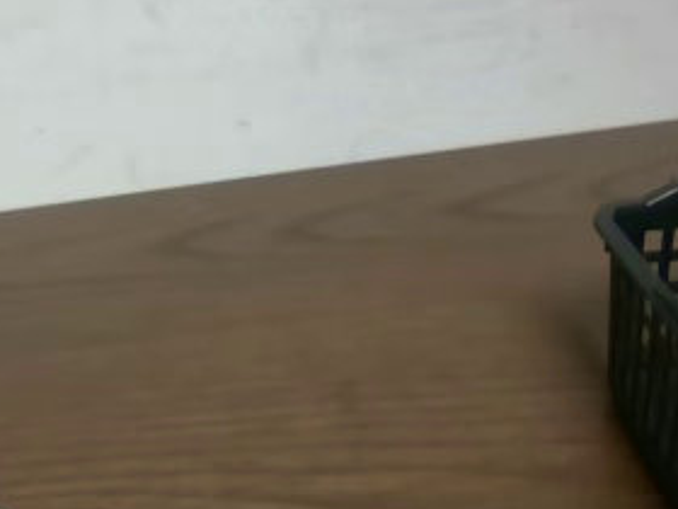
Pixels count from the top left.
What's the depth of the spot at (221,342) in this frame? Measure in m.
0.426 m
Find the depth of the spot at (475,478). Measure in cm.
33.4 cm
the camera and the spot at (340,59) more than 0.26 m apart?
yep
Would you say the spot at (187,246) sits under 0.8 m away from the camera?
yep
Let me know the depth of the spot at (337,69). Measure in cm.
59.0 cm
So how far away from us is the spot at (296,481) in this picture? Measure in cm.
33.3 cm
